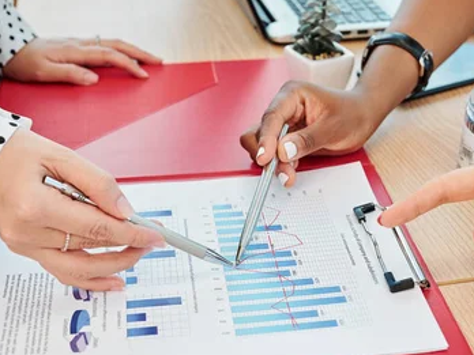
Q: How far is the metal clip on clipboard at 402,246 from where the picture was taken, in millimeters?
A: 724 millimeters
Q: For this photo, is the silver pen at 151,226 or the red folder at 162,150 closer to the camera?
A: The silver pen
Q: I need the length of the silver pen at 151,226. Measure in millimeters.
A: 129 millimeters
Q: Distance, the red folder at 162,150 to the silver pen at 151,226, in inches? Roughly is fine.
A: 7 inches
